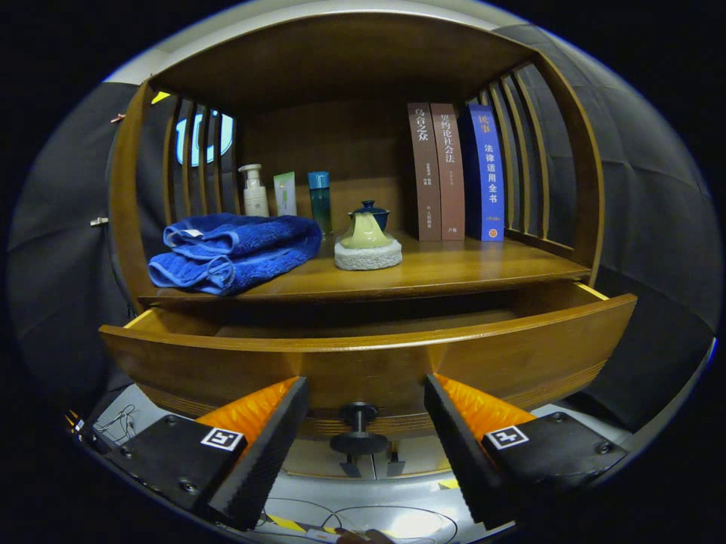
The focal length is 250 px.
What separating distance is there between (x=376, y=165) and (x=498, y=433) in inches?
20.84

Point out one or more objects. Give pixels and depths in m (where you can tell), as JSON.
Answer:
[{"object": "knob", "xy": [358, 431]}, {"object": "pulled-out drawer", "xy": [370, 355], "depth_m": 0.123}]

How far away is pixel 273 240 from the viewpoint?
252 mm

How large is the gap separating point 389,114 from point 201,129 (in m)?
0.385

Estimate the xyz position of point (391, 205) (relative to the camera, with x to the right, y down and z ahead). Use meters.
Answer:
(0.060, -0.164, 0.507)

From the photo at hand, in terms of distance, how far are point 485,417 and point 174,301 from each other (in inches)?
10.97

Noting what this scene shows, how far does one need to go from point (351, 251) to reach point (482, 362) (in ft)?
0.563

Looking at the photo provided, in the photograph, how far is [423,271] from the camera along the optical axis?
0.230 meters

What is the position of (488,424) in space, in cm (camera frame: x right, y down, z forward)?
(5.1, 7.1, 7.2)

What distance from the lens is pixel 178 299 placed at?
0.652 feet

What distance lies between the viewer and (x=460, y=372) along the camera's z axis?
12.8 cm

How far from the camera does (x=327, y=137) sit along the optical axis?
457 mm

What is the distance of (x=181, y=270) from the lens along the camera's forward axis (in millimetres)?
209

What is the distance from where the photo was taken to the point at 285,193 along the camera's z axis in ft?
1.352

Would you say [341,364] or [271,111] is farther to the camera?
[271,111]

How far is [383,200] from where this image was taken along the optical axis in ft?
1.654

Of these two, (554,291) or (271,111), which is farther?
(271,111)

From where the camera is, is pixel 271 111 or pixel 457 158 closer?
pixel 457 158
